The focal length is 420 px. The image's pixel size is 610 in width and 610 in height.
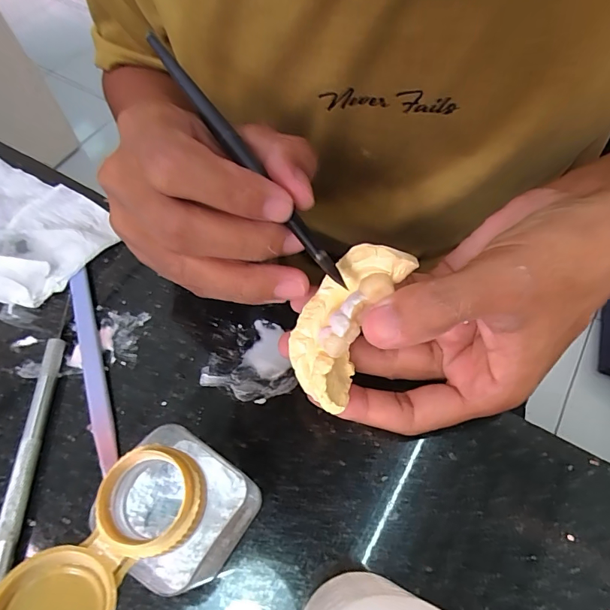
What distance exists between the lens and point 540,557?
16.6cm

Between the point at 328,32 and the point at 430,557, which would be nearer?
the point at 430,557

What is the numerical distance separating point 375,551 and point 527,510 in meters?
0.066

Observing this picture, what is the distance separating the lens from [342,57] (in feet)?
0.706

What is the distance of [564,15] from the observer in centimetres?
17.6

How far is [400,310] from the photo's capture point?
147 millimetres

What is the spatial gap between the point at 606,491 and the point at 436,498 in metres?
0.071

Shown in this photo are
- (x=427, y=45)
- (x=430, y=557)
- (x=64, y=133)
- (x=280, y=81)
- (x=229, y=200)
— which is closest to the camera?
(x=229, y=200)

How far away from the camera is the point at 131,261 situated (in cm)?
24.1

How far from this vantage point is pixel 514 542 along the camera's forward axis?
0.552ft

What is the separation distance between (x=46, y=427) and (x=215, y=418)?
0.077 m

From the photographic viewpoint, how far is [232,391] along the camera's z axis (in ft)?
0.661

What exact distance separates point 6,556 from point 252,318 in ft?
0.458

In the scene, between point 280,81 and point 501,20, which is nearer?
point 501,20

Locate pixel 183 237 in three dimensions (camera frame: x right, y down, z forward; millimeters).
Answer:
(-43, -24, 148)

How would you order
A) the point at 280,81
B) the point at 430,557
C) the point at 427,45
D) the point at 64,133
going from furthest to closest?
the point at 64,133 → the point at 280,81 → the point at 427,45 → the point at 430,557

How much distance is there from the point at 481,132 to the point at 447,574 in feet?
0.696

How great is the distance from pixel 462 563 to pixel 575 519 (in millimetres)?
51

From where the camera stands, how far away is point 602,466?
17.9 cm

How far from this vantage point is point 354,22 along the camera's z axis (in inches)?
7.89

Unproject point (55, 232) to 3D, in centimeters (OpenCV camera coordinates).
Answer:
(-14.2, -4.1, 24.0)

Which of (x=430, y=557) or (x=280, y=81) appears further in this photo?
(x=280, y=81)

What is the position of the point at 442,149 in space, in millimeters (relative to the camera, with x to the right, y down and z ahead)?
(79, -89, 240)
